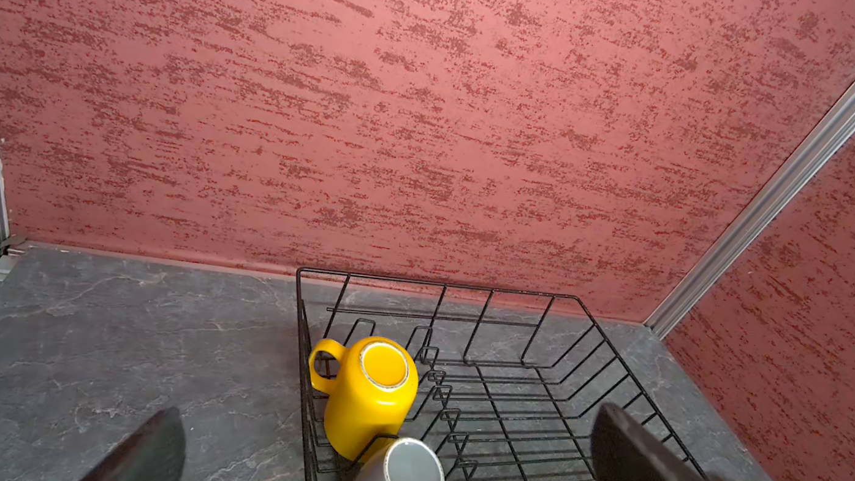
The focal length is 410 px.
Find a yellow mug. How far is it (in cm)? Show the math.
Position in the image: (372, 388)
Edges: (327, 401), (417, 384)
Apparent size = sqrt((417 - 327)**2 + (401 - 384)**2) = 92 px
Actual size ~ 9.1 cm
Depth = focal length * actual size / apparent size = 410 * 9.1 / 92 = 40.6 cm
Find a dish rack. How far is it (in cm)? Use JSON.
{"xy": [520, 365], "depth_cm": 63.3}
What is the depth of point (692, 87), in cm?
60.8
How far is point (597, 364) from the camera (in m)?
0.731
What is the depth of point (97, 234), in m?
0.568
